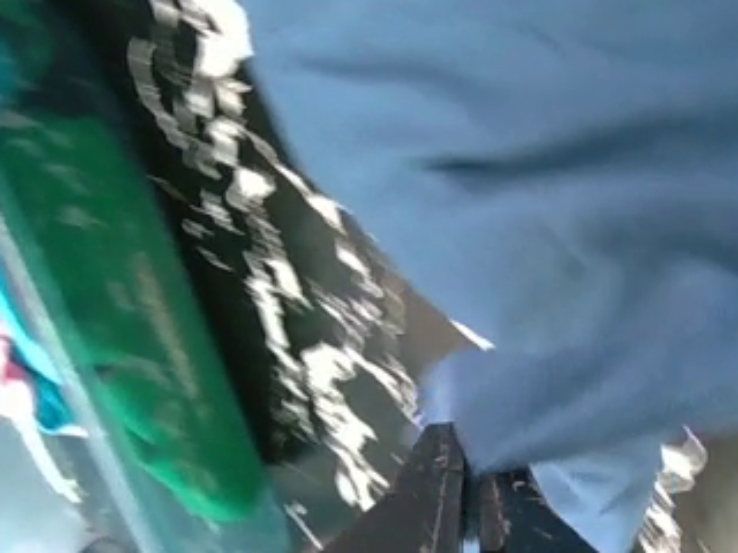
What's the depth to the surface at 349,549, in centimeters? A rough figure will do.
9 cm.
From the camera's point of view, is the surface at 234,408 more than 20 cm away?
Yes.
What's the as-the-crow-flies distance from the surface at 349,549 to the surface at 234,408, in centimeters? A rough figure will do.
32 cm.
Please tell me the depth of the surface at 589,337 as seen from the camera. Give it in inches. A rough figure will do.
11 in.
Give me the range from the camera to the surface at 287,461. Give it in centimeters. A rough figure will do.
42 cm.
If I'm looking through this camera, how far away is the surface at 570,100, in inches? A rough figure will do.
10 in.
